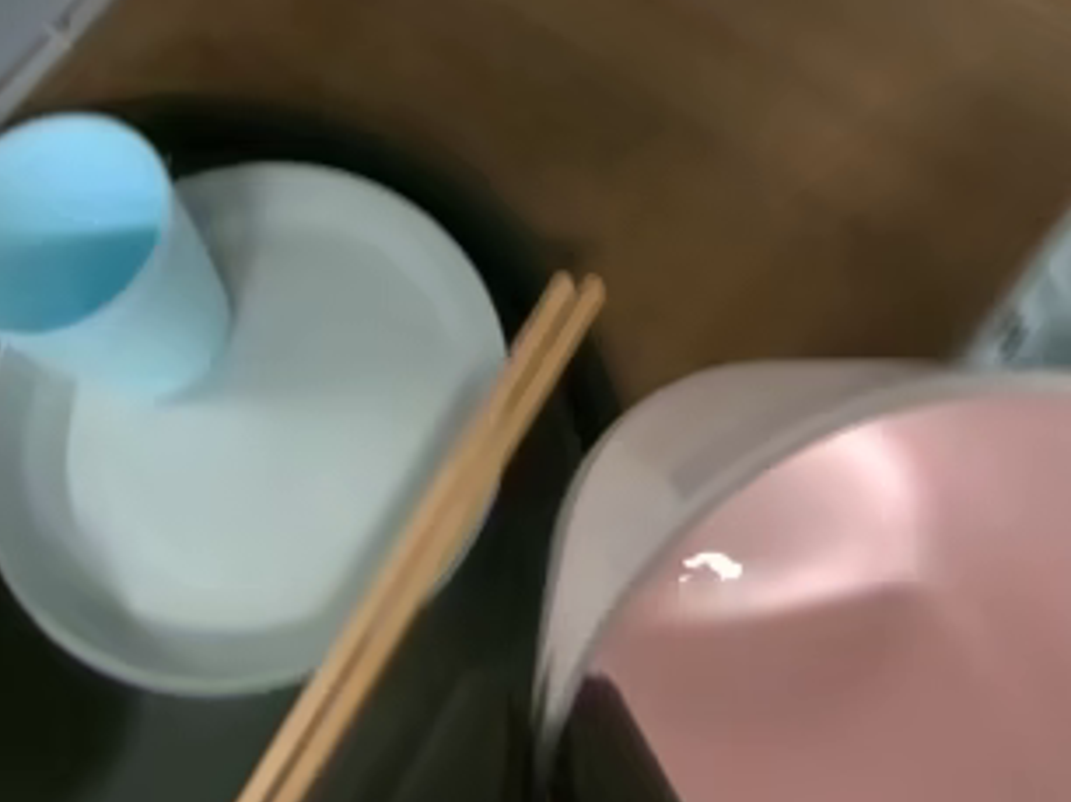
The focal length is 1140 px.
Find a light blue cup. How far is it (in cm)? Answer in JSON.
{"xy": [68, 260], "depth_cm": 38.7}
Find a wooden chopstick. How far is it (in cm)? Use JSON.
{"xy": [309, 737], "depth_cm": 34.7}
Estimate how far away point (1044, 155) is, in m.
0.436
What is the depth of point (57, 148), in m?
0.363
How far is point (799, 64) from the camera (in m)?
0.460
